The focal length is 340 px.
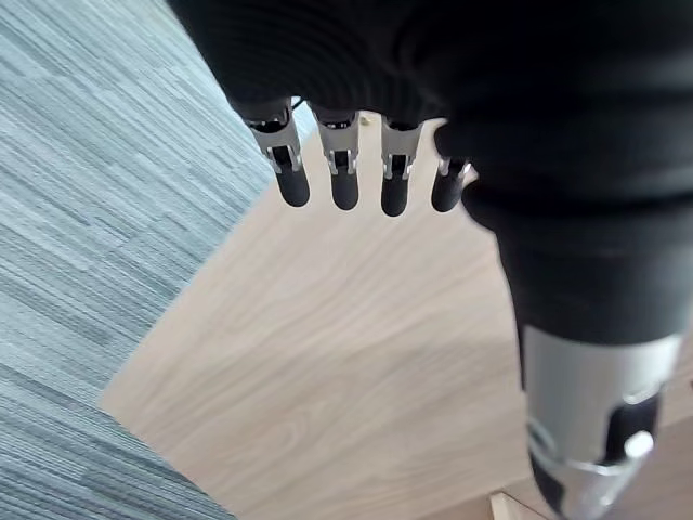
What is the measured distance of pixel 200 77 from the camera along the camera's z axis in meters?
1.150

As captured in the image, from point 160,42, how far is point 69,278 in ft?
3.088

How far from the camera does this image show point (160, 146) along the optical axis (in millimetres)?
855

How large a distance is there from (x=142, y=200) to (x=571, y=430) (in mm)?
854

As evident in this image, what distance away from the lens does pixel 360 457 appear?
1.191 ft

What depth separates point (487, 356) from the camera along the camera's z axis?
0.277m

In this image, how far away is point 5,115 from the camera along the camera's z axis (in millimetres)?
615

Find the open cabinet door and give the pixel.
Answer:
(347, 368)

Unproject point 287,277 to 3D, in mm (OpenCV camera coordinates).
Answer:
(-60, -1, 305)

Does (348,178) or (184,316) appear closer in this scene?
(348,178)

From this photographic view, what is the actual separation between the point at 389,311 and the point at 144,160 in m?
0.789

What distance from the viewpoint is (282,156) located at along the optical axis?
128 millimetres

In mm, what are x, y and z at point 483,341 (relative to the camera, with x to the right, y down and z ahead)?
(105, 51, 274)

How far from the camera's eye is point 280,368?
1.135ft

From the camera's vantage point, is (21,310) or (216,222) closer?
(21,310)

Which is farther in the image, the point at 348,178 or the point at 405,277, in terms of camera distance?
the point at 405,277

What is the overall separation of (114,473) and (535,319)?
1.939 feet

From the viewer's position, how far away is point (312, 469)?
1.288 ft
